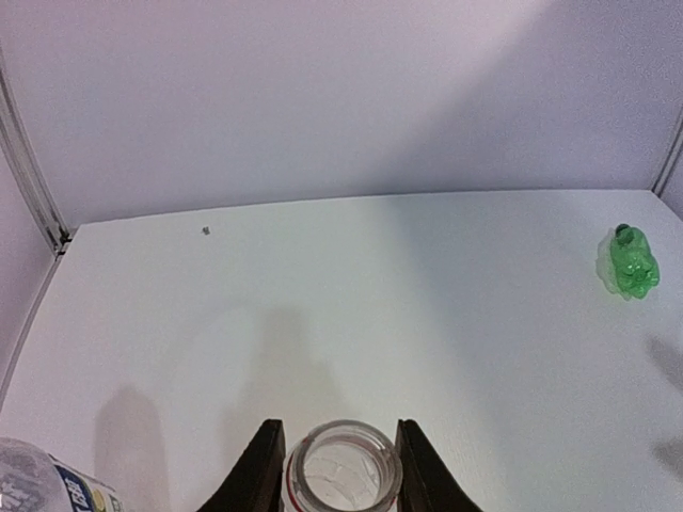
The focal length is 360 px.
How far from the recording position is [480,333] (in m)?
0.340

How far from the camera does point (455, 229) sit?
45.9 cm

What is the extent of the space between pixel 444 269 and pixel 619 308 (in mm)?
239

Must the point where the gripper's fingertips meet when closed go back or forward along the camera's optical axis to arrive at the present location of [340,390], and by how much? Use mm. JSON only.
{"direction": "forward", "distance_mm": 202}

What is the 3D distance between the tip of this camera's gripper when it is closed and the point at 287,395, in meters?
0.215

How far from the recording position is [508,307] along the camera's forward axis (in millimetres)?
363

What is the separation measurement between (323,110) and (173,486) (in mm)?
430

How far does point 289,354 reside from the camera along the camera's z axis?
321mm

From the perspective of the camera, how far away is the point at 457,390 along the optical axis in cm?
29.4

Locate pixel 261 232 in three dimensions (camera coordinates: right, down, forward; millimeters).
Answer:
(-97, -24, 449)

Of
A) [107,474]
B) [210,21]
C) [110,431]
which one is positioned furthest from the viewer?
[210,21]

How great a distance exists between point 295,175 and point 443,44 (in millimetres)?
263

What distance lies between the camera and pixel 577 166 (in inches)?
21.43

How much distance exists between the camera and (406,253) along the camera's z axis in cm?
42.4

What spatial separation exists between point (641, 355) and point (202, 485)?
18.23 inches

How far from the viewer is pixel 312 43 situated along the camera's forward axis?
1.217ft

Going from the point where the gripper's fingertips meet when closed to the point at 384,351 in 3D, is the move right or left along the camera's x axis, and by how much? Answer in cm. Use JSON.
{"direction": "right", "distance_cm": 4.2}

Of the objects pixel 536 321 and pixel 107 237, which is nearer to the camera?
pixel 536 321

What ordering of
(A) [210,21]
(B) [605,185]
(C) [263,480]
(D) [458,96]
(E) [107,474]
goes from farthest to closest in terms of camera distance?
(B) [605,185]
(D) [458,96]
(A) [210,21]
(E) [107,474]
(C) [263,480]

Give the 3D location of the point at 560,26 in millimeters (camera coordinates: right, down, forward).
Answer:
(310, -315, 374)

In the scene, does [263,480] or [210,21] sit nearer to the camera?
[263,480]

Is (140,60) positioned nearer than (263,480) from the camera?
No

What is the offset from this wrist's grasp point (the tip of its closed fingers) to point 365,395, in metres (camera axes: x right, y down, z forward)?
(0.022, 0.070, 0.200)

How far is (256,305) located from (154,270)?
0.473 ft

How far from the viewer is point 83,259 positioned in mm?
405

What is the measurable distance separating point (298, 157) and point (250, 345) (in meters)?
0.257

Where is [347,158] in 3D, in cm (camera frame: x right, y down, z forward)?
(1.1, -12.6, 48.0)
